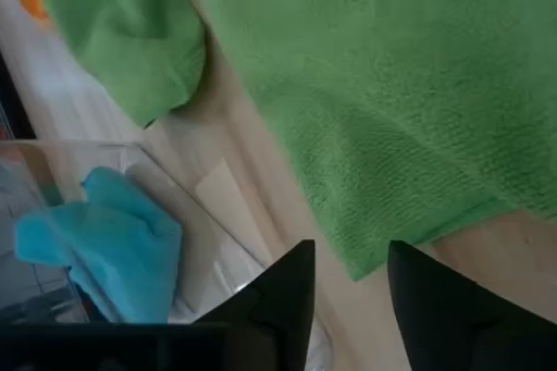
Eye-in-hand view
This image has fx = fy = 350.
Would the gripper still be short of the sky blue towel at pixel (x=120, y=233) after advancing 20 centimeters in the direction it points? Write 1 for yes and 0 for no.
0
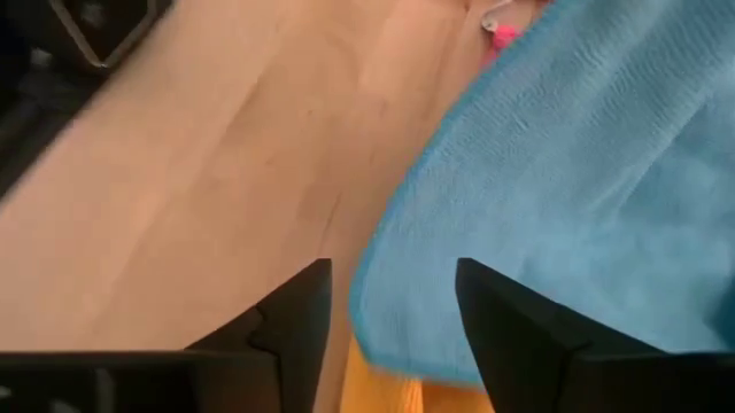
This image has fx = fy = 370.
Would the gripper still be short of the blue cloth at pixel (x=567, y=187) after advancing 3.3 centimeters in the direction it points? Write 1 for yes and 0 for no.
1
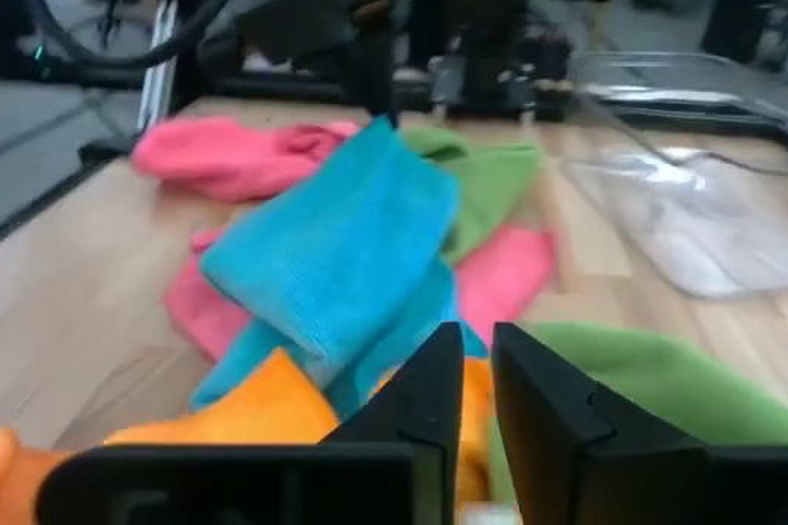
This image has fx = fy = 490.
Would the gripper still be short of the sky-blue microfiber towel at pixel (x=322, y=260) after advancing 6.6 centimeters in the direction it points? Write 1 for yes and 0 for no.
1
